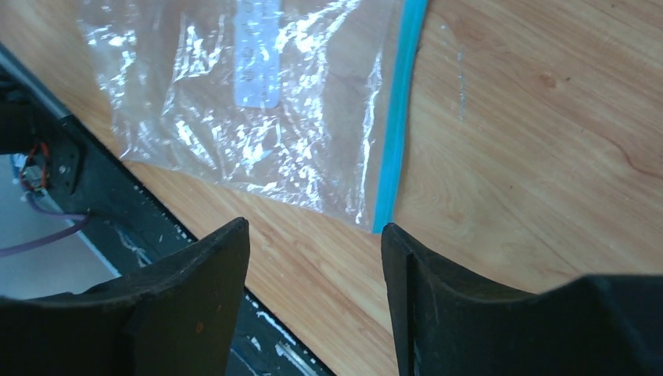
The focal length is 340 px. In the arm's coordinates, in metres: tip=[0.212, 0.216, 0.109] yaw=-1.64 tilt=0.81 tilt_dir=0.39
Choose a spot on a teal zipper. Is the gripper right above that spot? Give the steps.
Teal zipper: pixel (385, 193)
Going straight down, the gripper lands at: (377, 191)
Offset right in the picture ≈ 0.006 m
Offset up in the picture ≈ -0.002 m
Picture right, in the arm's axes = (cos(yaw), sin(yaw)) = (cos(-1.64), sin(-1.64)) = (-0.069, -0.998)
Picture up, in the arm's axes = (-sin(yaw), cos(yaw)) = (0.998, -0.069)
Move = offset right × picture right + offset up × picture up = 0.006 × (-0.069, -0.998) + (-0.002) × (0.998, -0.069) = (-0.002, -0.006) m
Goal = tip + move = (0.212, 0.216) + (-0.002, -0.006) = (0.210, 0.210) m
Length of the move = √((-0.002)² + (-0.006)²) = 0.006 m
Lined up (within 0.02 m)? 0.006 < 0.02, so yes
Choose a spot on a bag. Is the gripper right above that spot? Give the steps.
Bag: pixel (245, 82)
Going straight down, the gripper lands at: (377, 191)
Offset right in the picture ≈ -0.108 m
Offset up in the picture ≈ 0.079 m
Picture right, in the arm's axes = (cos(yaw), sin(yaw)) = (cos(-1.64), sin(-1.64)) = (-0.069, -0.998)
Picture up, in the arm's axes = (-sin(yaw), cos(yaw)) = (0.998, -0.069)
Move = offset right × picture right + offset up × picture up = -0.108 × (-0.069, -0.998) + 0.079 × (0.998, -0.069) = (0.086, 0.102) m
Goal = tip + move = (0.212, 0.216) + (0.086, 0.102) = (0.298, 0.318) m
Length of the move = √(0.086² + 0.102²) = 0.133 m
Lined up (within 0.02 m)? 0.133 ≥ 0.02, so no
